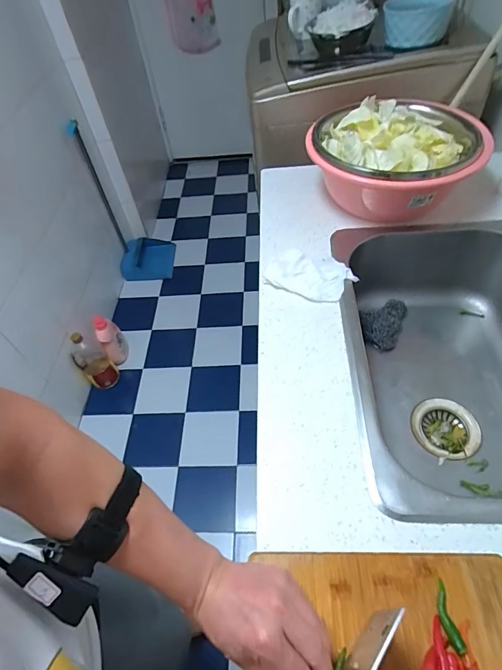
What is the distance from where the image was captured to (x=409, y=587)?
377 millimetres

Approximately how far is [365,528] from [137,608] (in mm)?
337

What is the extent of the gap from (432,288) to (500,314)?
138mm

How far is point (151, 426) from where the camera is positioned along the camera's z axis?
146.8 cm

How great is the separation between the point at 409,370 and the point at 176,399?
100.1cm

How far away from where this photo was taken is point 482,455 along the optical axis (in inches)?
24.74

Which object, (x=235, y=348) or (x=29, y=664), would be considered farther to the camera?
(x=235, y=348)

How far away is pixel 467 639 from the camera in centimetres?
34.9

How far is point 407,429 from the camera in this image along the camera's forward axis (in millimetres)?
676

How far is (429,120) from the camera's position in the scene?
78.5 centimetres

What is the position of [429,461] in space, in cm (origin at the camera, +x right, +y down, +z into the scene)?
(28.9, 20.6, 63.2)

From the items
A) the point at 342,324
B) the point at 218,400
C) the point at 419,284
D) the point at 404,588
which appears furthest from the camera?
the point at 218,400

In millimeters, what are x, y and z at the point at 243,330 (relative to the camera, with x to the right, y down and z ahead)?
(-33, -22, 1719)

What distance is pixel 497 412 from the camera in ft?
2.207

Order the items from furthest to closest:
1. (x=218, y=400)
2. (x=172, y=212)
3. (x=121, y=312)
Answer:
(x=172, y=212), (x=121, y=312), (x=218, y=400)

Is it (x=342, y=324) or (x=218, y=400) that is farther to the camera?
(x=218, y=400)

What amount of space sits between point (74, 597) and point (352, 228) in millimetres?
709

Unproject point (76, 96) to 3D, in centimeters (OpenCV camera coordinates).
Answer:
(-64.4, -87.6, 141.1)

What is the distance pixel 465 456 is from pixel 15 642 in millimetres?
629

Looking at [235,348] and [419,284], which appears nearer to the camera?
[419,284]

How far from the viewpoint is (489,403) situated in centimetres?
68.6

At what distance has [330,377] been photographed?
0.551m

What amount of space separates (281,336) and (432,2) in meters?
0.852
